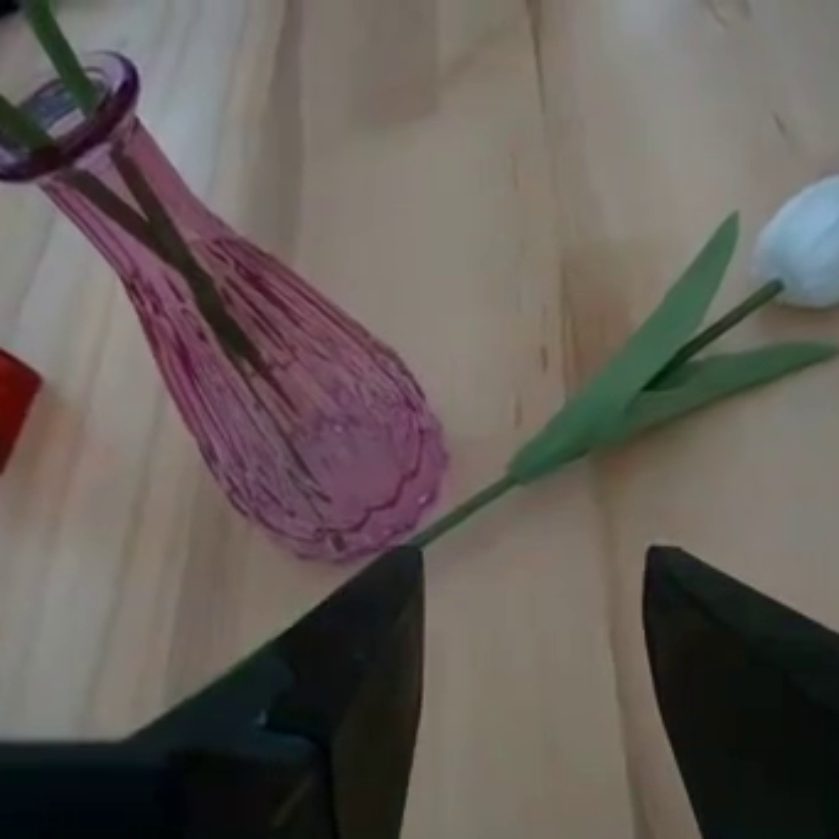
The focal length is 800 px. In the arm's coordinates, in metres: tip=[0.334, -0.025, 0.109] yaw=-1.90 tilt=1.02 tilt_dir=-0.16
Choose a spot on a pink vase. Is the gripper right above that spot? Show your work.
Pink vase: at (252, 370)
Going straight down, the gripper lands at: (640, 789)
Offset right in the picture ~ -0.083 m
Offset up in the picture ~ 0.095 m
Picture right, in the arm's axes = (cos(yaw), sin(yaw)) = (cos(-1.90), sin(-1.90)) = (-0.323, -0.946)
Picture up, in the arm's axes = (-sin(yaw), cos(yaw)) = (0.946, -0.323)
Move = offset right * picture right + offset up * picture up = -0.083 * (-0.323, -0.946) + 0.095 * (0.946, -0.323) = (0.117, 0.048) m
Goal = tip + move = (0.334, -0.025) + (0.117, 0.048) = (0.451, 0.023) m
Length of the move = sqrt(0.117**2 + 0.048**2) = 0.126 m
Lined up (within 0.02 m)? 0.126 >= 0.02, so no
